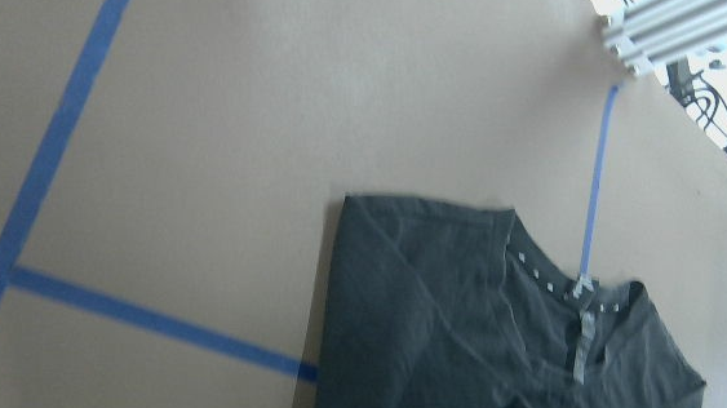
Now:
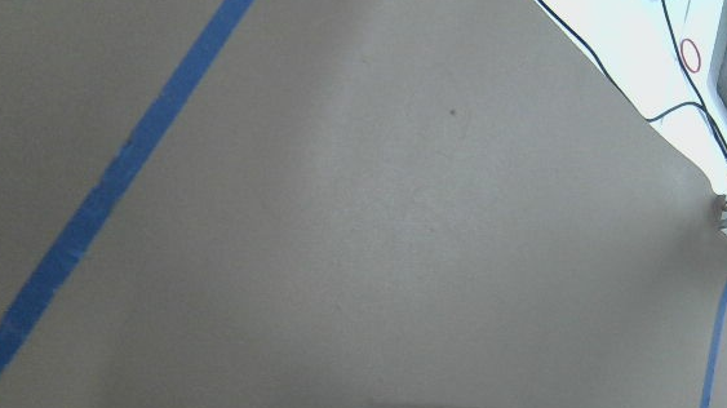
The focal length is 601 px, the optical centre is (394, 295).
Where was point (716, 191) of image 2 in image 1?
[598, 12]
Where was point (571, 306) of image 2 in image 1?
[482, 108]
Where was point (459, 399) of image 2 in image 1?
[399, 180]
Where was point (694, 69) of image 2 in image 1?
out of view
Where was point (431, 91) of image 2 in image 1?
out of view
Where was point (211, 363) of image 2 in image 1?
[205, 147]
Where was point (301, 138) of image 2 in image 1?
out of view
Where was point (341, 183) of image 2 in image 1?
[284, 1]
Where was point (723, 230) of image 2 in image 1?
[605, 44]
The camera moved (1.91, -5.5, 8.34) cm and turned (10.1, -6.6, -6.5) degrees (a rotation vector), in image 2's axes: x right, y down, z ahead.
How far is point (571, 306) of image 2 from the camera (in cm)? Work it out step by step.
In image 1: (482, 108)
Lens distortion: small
With the camera's turn undone = (482, 108) rotated by (-10.1, 6.6, 6.5) degrees = (564, 231)
Parallax in y = 231 - 306 = -75 px
Pixels from centre = 231 - 295 = -64 px
Depth = (focal length * move down - pixels from centre * move ahead) / parallax = (601 * (-5.5) - (-64) * 8.34) / (-75) = (-3305.5 - (-533.76)) / (-75) = -2771.74 / (-75) = 37.0 cm
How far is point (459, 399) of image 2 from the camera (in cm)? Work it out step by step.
In image 1: (399, 180)
Lens distortion: small
With the camera's turn undone = (399, 180) rotated by (-10.1, 6.6, 6.5) degrees = (475, 292)
Parallax in y = 292 - 399 = -107 px
Pixels from centre = 292 - 295 = -3 px
Depth = (focal length * move down - pixels from centre * move ahead) / parallax = (601 * (-5.5) - (-3) * 8.34) / (-107) = (-3305.5 - (-25.02)) / (-107) = -3280.48 / (-107) = 30.7 cm
